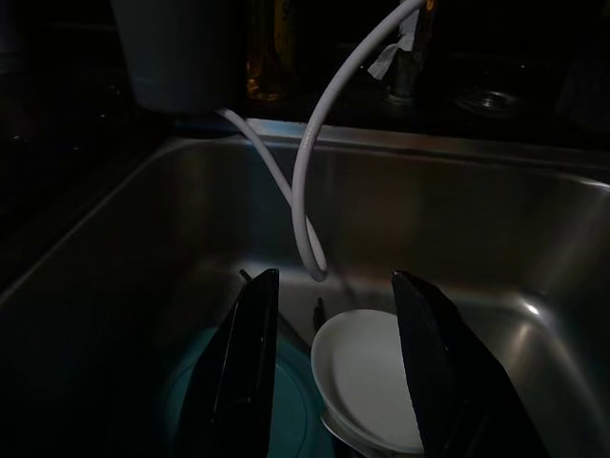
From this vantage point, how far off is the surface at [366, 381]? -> 38.4 cm
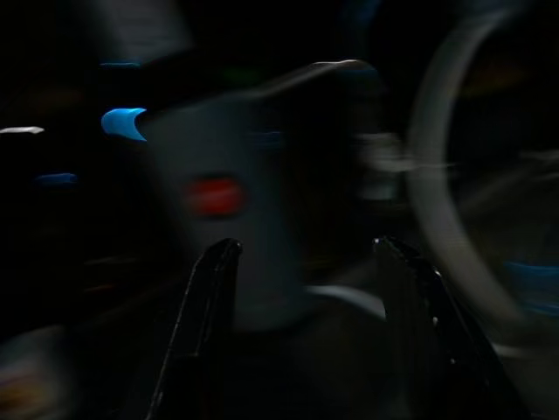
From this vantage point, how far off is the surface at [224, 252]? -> 9.3 cm
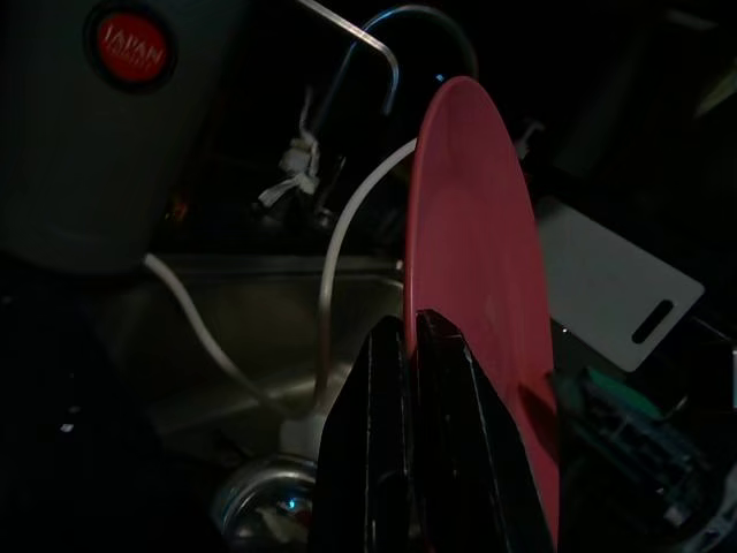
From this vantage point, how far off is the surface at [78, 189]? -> 30.6 cm
